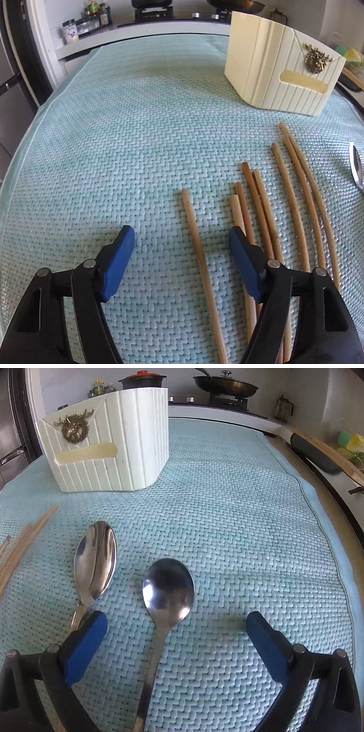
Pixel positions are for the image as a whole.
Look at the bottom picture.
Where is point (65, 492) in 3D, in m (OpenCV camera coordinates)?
(-0.172, -0.089, 0.204)

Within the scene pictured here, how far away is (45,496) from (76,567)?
20.3 cm

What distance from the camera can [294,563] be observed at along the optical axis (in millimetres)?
142

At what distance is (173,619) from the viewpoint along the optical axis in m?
0.102

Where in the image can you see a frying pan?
(226, 384)

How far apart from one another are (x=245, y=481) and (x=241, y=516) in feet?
0.274

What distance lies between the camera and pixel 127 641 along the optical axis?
99 millimetres

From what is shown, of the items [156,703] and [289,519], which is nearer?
[156,703]

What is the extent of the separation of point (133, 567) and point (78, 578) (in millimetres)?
46

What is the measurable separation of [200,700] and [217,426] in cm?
63.2

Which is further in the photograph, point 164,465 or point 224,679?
point 164,465

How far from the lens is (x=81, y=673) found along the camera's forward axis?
0.194 feet

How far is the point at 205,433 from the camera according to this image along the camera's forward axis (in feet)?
1.240

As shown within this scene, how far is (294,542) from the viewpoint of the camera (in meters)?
0.158

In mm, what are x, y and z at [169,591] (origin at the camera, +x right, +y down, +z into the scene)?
(-8, 25, 102)

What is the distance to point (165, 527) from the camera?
161 mm

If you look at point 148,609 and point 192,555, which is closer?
point 148,609

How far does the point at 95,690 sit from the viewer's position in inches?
2.92
